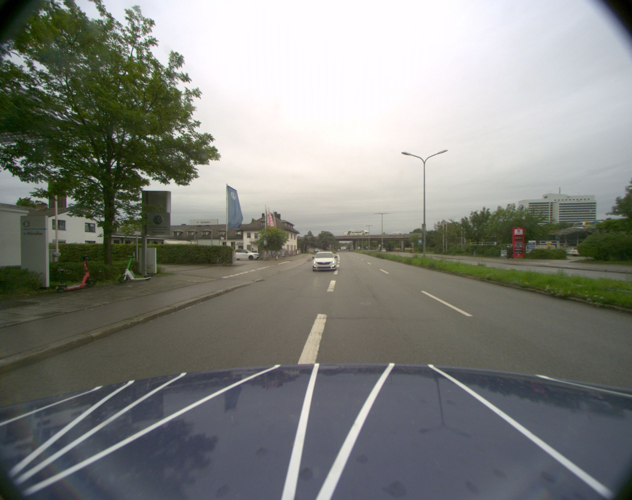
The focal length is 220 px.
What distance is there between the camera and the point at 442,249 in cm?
5523

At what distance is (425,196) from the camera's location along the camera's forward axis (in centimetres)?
2040

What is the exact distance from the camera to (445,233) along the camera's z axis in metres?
50.0

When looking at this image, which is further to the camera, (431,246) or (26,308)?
(431,246)

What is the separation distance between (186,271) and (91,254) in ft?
41.9

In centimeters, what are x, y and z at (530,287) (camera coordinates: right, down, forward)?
(696, 115, 723)

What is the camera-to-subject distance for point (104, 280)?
31.5ft

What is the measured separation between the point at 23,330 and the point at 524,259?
1567 inches

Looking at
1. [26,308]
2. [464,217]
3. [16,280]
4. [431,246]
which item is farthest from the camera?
[431,246]

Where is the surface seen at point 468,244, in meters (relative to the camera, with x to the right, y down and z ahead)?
(31.33, -1.60, 46.03)

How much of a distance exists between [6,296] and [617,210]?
126ft

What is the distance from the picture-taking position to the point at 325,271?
16.5m

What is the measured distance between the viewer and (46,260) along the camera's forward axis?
25.1 ft

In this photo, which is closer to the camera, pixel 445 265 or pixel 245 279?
pixel 245 279

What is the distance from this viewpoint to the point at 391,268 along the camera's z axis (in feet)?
57.6

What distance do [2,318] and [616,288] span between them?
15004 mm

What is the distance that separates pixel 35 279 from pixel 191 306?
5388 mm

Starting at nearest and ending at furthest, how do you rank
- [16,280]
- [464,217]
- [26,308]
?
[26,308], [16,280], [464,217]

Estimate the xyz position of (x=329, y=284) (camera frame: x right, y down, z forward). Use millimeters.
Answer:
(557, 1516, 10584)

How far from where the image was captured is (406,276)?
1223 centimetres

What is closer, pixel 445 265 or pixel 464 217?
pixel 445 265

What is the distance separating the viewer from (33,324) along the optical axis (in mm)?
4954

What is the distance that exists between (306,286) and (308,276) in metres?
4.11
